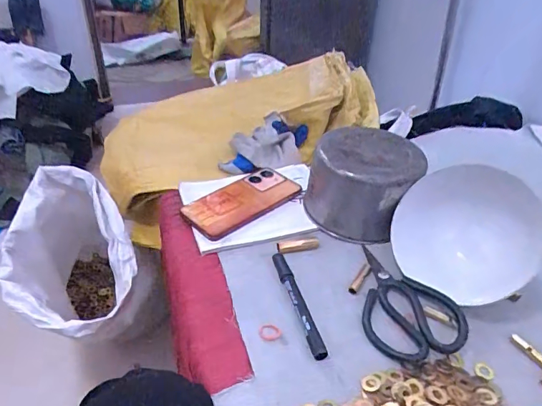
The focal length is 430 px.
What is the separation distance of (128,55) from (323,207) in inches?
46.38

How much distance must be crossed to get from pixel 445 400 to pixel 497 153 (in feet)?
1.393

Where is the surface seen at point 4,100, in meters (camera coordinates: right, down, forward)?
(-0.610, -0.236, 0.943)

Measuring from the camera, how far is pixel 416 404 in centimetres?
35.4

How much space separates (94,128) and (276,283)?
82.7 centimetres

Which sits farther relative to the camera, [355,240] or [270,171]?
[270,171]

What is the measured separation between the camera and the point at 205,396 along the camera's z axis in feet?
1.198

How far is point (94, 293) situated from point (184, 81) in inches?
36.38

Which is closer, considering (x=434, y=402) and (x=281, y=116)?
(x=434, y=402)

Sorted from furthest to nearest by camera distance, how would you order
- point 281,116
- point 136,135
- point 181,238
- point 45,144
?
1. point 45,144
2. point 136,135
3. point 281,116
4. point 181,238

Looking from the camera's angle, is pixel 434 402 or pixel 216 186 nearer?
pixel 434 402

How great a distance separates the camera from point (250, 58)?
1.260 m

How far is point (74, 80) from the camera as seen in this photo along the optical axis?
1179 millimetres

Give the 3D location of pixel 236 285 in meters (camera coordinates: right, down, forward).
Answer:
(-0.039, 0.093, 0.481)

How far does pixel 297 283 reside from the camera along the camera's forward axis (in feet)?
1.538

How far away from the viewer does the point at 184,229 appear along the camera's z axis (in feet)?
1.701

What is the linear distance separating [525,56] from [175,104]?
932 millimetres

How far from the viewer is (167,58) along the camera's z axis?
1449 mm

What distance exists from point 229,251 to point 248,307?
7.7 cm

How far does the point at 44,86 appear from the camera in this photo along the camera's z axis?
3.172 feet

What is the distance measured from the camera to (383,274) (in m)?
0.479

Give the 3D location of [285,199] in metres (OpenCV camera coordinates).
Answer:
(0.019, -0.004, 0.582)

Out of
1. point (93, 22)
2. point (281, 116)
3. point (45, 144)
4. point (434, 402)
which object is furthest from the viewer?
point (93, 22)
